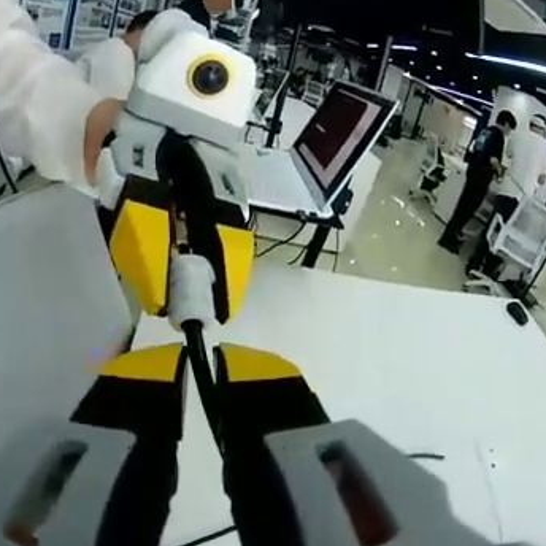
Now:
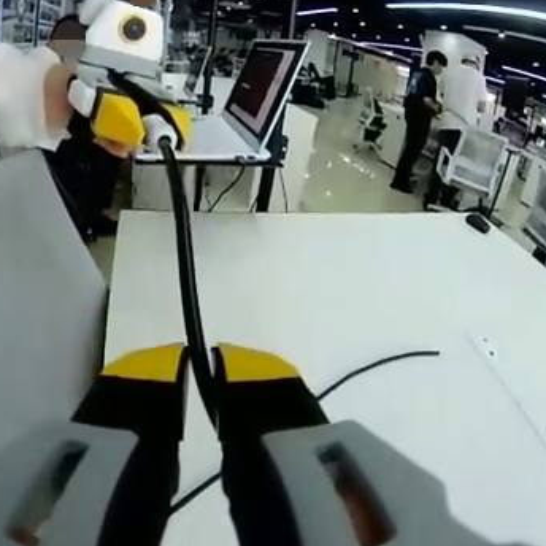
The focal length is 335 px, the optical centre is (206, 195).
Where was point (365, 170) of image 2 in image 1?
[416, 217]
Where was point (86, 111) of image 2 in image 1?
moved
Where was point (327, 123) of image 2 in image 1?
[389, 164]
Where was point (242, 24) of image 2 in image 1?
[320, 46]
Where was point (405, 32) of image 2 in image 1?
[479, 84]
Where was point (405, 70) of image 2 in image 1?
[472, 122]
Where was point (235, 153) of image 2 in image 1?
[297, 206]
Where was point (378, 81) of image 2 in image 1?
[444, 128]
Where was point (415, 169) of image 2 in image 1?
[465, 229]
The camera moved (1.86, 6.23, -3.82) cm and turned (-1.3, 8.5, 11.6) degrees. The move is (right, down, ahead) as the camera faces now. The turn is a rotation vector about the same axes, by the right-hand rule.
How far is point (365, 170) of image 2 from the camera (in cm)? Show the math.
Same point in image 1: (416, 217)
Lens distortion: too large to triangulate
Estimated depth: about 369.4 cm
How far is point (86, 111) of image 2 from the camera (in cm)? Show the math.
Same point in image 1: it moved, so can't triangulate
Estimated depth: about 22.4 cm
